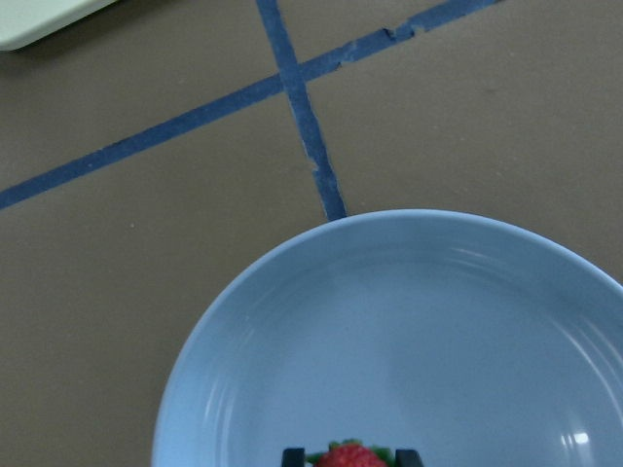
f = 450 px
What's farther from the viewpoint: point (38, 136) or point (586, 360)? -> Point (38, 136)
Please tell me the depth of the plate @ (293, 293) as seen from the camera. In mm, please. -> 187 mm
Is point (212, 60) or is point (333, 452) the farther one from the camera? -> Point (212, 60)
Depth of point (485, 83) from the viewer? In mm, please. -> 192 mm
